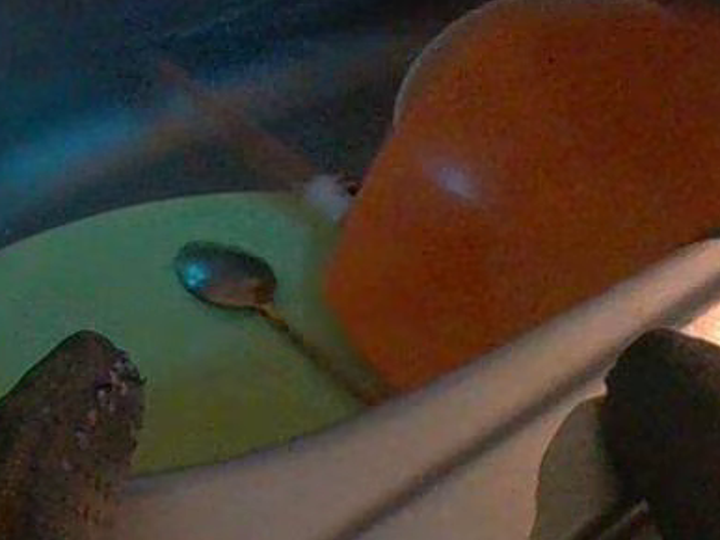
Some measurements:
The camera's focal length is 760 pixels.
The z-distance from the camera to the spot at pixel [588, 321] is 0.115 meters.
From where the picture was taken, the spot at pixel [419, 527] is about 0.089 meters away.
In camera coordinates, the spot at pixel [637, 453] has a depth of 0.091 meters.
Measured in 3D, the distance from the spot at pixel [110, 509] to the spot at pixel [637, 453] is 0.062 meters.
